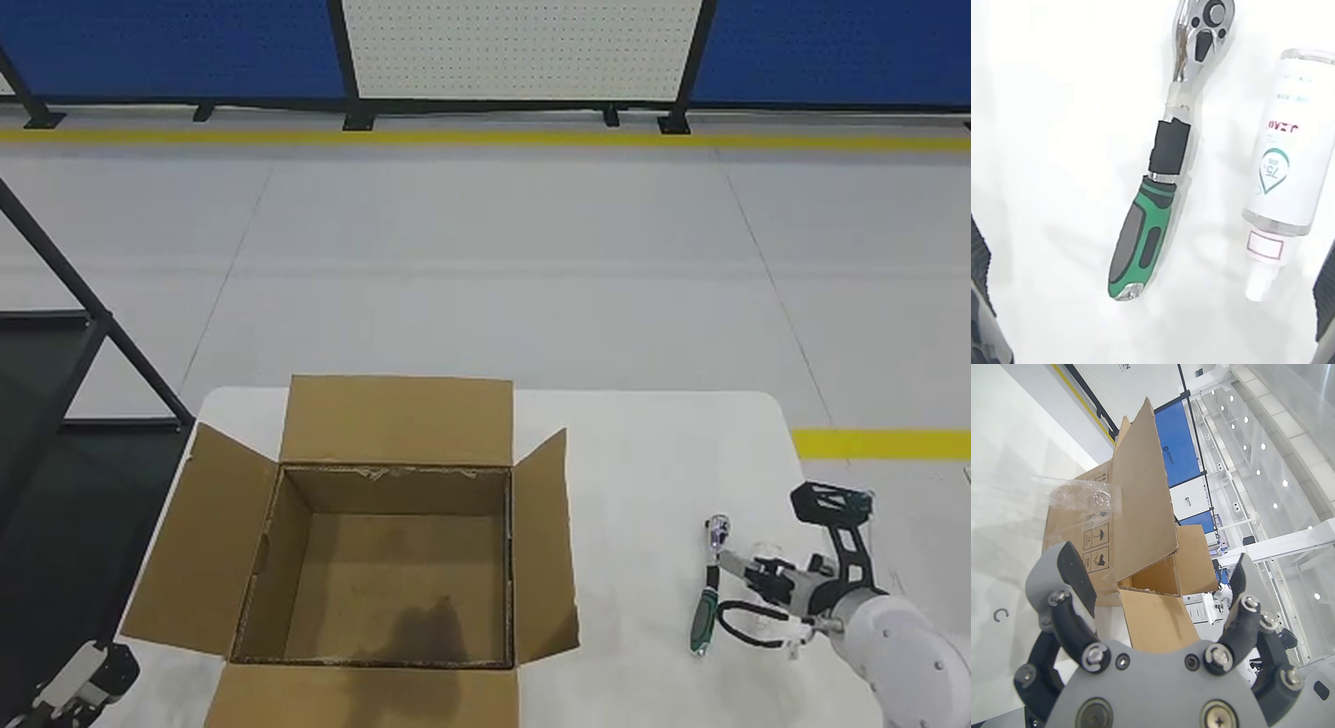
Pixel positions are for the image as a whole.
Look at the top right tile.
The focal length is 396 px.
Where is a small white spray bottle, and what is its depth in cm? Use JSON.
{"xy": [1297, 142], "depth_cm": 20.5}
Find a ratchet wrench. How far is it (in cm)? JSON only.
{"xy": [1175, 142], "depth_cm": 23.6}
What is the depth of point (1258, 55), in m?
0.24
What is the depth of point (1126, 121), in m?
0.26
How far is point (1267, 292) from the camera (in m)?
0.25
